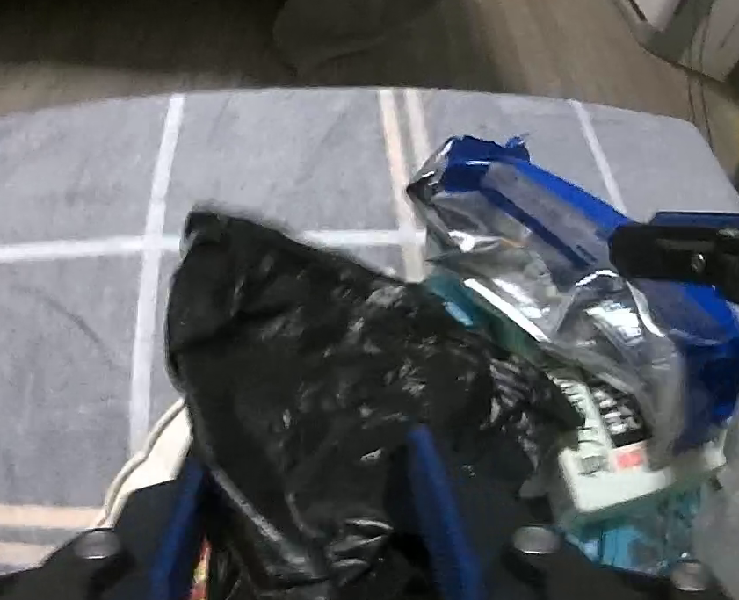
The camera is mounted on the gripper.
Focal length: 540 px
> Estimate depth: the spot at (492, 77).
70.5 cm
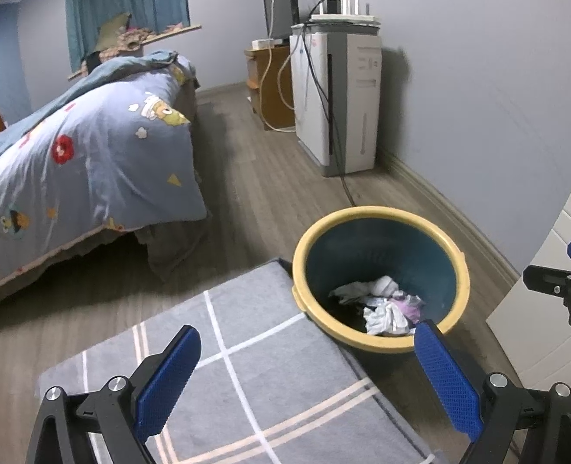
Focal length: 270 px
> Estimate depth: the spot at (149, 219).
59.8 cm
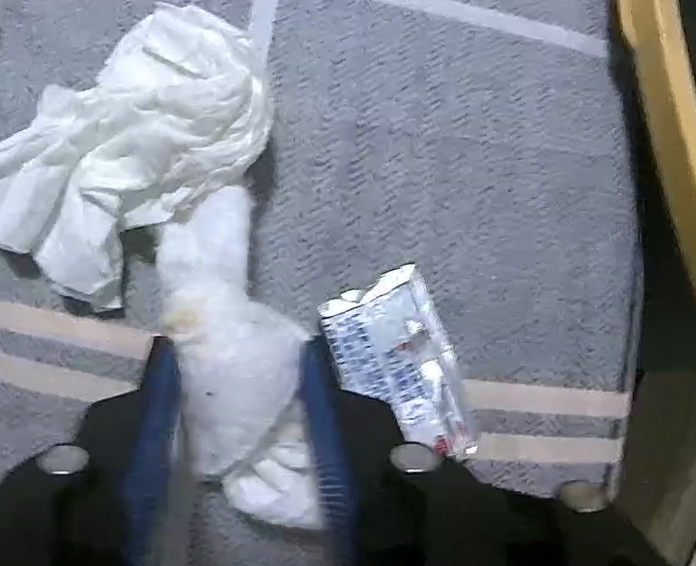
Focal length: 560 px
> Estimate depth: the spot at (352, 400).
10.1 cm
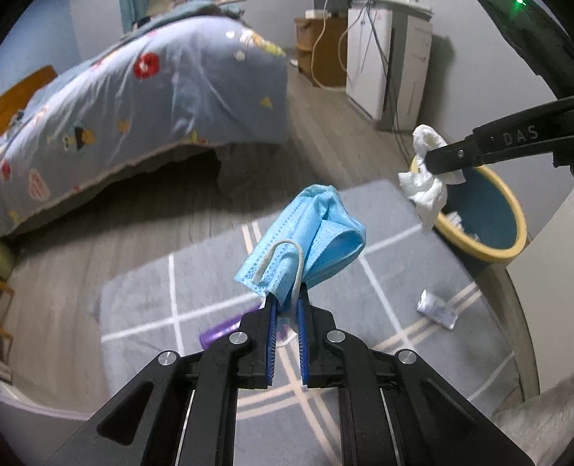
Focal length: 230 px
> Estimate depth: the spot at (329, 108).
107.2 cm
